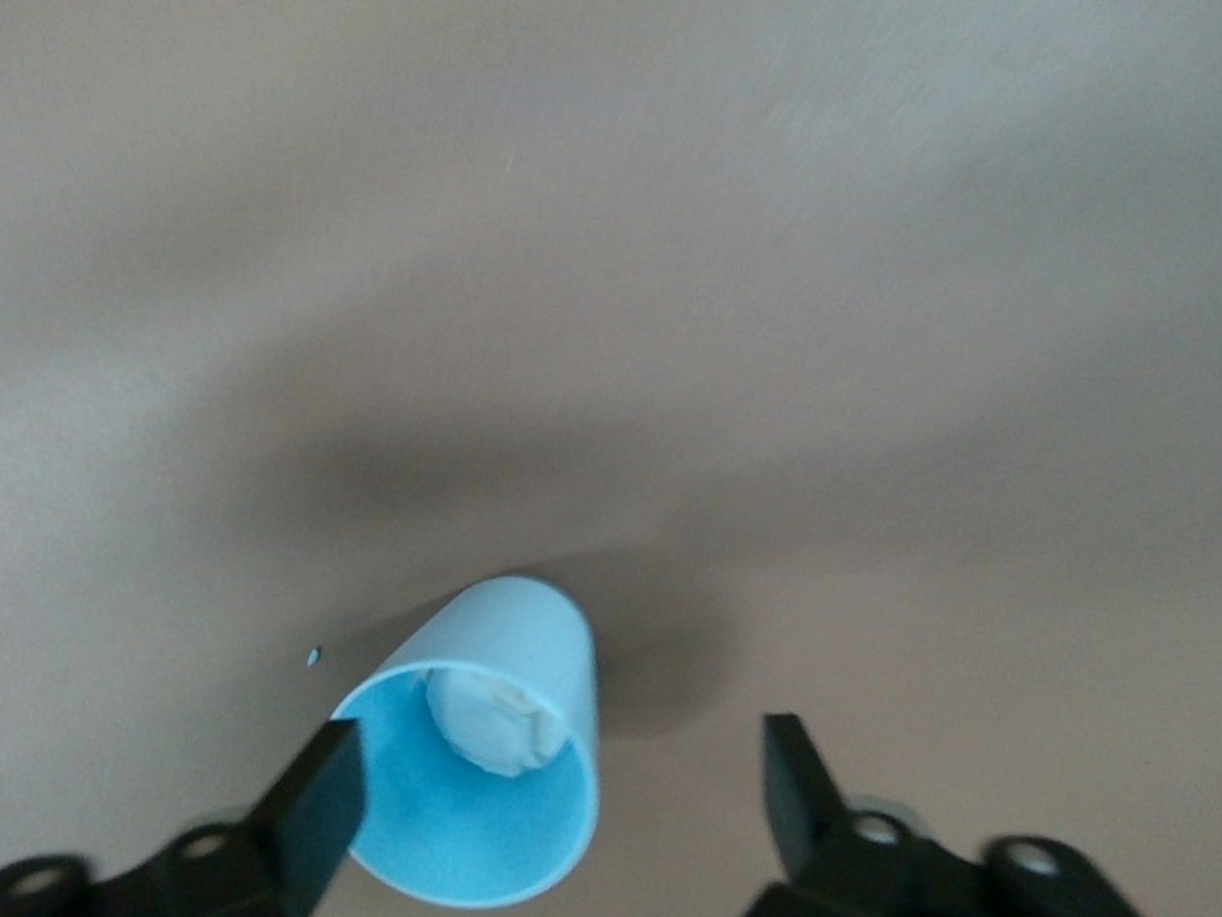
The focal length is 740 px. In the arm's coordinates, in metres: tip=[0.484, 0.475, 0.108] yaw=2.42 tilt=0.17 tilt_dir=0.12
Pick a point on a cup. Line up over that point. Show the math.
Cup: pixel (461, 835)
Where the gripper would land: (575, 700)
Error right in the picture ~ -0.036 m
Error up in the picture ~ -0.053 m
Picture right, in the arm's axes = (cos(yaw), sin(yaw)) = (cos(2.42), sin(2.42)) = (-0.751, 0.661)
Picture up, in the arm's axes = (-sin(yaw), cos(yaw)) = (-0.661, -0.751)
Move = error right * picture right + error up * picture up = -0.036 * (-0.751, 0.661) + (-0.053) * (-0.661, -0.751) = (0.062, 0.016) m
New position = tip + move = (0.484, 0.475) + (0.062, 0.016) = (0.546, 0.491) m
Distance to move = sqrt(0.062**2 + 0.016**2) = 0.064 m
Lined up before moving (within 0.02 m)? 0.064 >= 0.02, so no
